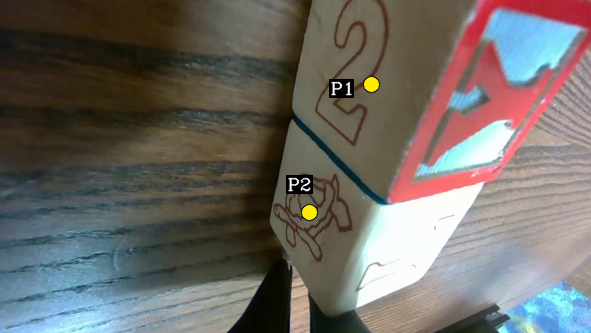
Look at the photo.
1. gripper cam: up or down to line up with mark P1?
Up.
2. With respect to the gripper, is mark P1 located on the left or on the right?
Right.
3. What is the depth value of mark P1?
1.8 inches.
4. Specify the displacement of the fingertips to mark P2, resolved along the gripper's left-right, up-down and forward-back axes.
Right 0.1 inches, up 1.4 inches, back 0.7 inches.
